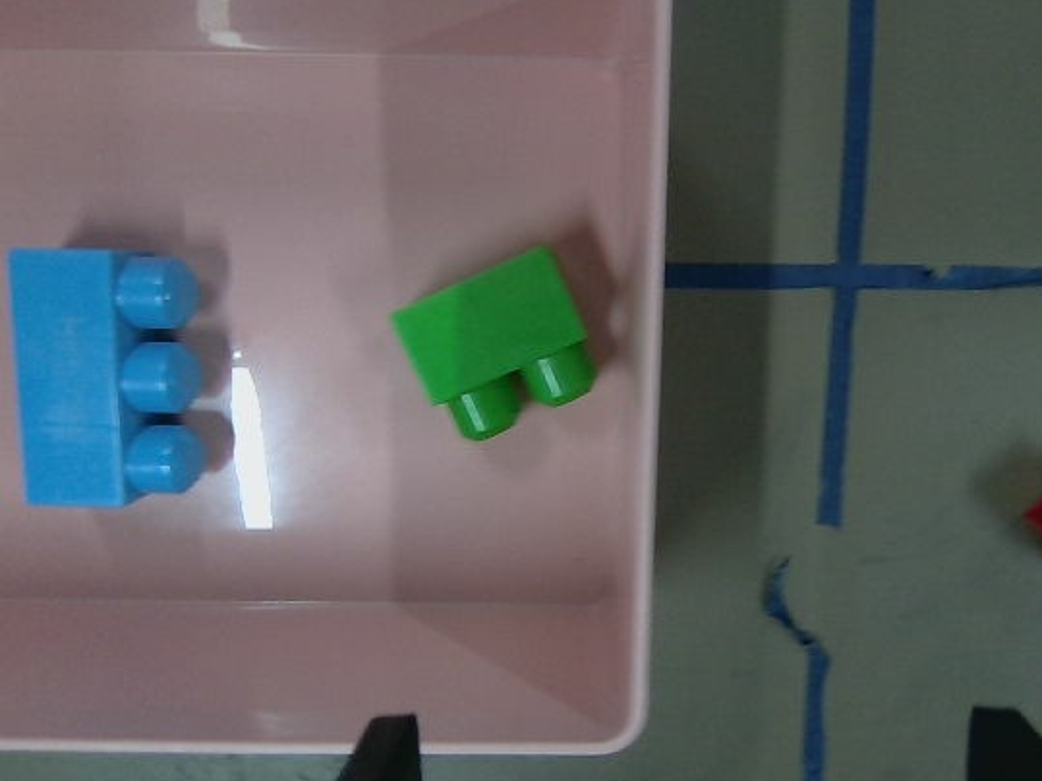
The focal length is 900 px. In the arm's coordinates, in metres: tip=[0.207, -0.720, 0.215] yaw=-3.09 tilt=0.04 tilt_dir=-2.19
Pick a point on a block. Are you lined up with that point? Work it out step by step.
Block: pixel (105, 377)
Spot straight below the gripper: (654, 569)
Offset right in the image ≈ -0.195 m
Offset up in the image ≈ 0.060 m
Image right, in the arm's axes = (cos(yaw), sin(yaw)) = (cos(-3.09), sin(-3.09)) = (-0.999, -0.052)
Image up, in the arm's axes = (-sin(yaw), cos(yaw)) = (0.052, -0.999)
Move = offset right × image right + offset up × image up = -0.195 × (-0.999, -0.052) + 0.060 × (0.052, -0.999) = (0.198, -0.050) m
New position = tip + move = (0.207, -0.720) + (0.198, -0.050) = (0.405, -0.770) m
Length of the move = √(0.198² + (-0.050)²) = 0.204 m
Lined up (within 0.02 m)? 0.204 ≥ 0.02, so no
